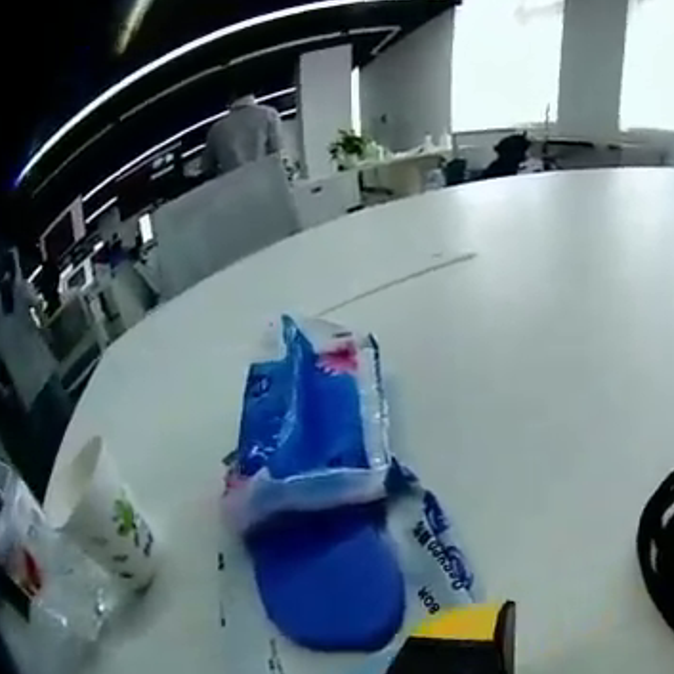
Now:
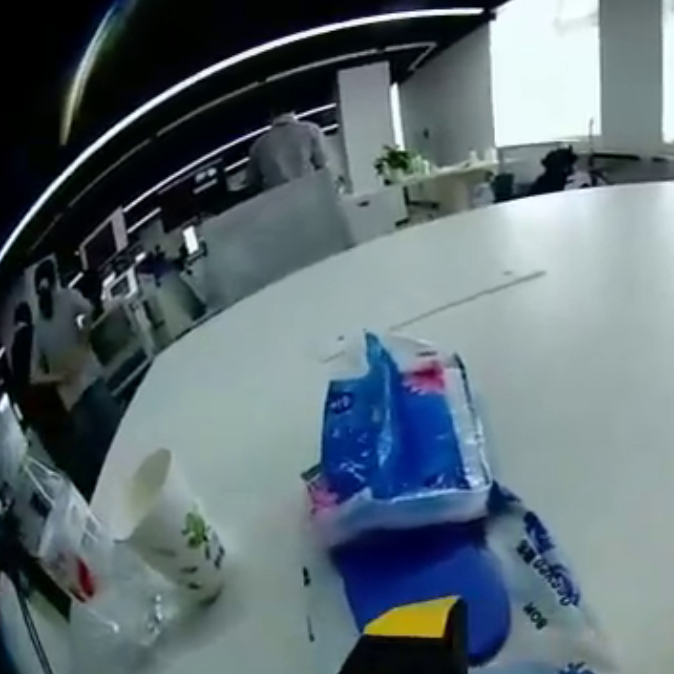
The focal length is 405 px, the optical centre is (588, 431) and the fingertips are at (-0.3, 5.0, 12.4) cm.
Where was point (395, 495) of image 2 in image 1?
[292, 474]
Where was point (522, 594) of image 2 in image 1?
[416, 578]
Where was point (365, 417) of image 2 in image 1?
[280, 399]
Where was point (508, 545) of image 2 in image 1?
[406, 526]
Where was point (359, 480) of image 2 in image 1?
[265, 461]
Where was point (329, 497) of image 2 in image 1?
[240, 479]
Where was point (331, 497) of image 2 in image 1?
[241, 479]
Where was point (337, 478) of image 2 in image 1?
[248, 461]
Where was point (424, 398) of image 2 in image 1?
[336, 378]
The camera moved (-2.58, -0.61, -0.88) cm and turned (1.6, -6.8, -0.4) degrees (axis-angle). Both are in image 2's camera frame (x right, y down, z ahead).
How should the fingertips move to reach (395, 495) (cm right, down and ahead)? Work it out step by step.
Same point in image 1: (292, 474)
Lens distortion: too large to triangulate
Depth by eye ≈ 17.1 cm
Right of the camera ≈ -8.9 cm
Down from the camera ≈ 3.0 cm
From the fingertips = (right, down, depth) − fingertips = (-8.9, 3.0, 17.1) − (-0.3, 5.0, 12.4) = (-8.6, -2.0, 4.7) cm
If I closed now, would that point be between the fingertips? no
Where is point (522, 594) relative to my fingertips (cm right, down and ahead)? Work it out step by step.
Same point in image 1: (416, 578)
Lens distortion: too large to triangulate
Depth by eye ≈ 16.9 cm
Right of the camera ≈ -2.9 cm
Down from the camera ≈ 7.3 cm
From the fingertips = (right, down, depth) − fingertips = (-2.9, 7.3, 16.9) − (-0.3, 5.0, 12.4) = (-2.6, 2.3, 4.5) cm
If I closed now, would that point be between the fingertips? no
